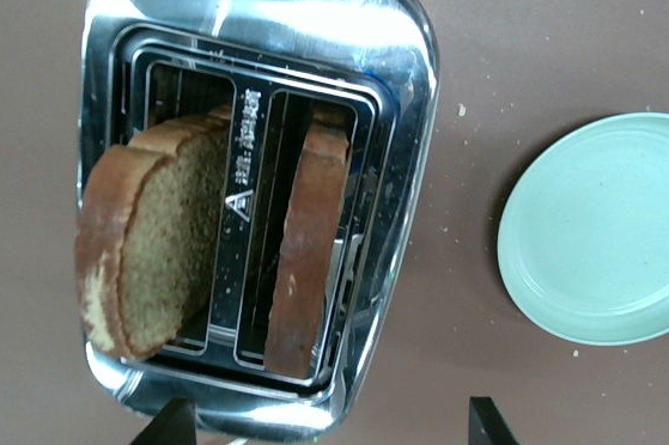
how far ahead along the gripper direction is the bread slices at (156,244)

3.3 centimetres

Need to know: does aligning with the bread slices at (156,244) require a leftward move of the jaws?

yes

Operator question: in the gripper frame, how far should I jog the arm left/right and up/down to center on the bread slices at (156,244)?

7.6 centimetres to the left and 5.4 centimetres up

